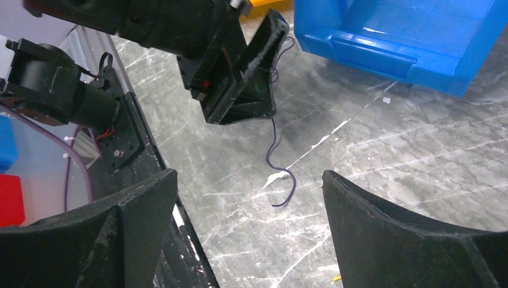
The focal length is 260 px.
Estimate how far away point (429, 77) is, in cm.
20.3
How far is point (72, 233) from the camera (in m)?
0.07
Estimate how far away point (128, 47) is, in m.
0.47
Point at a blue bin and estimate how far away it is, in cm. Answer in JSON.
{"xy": [420, 50], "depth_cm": 20.0}
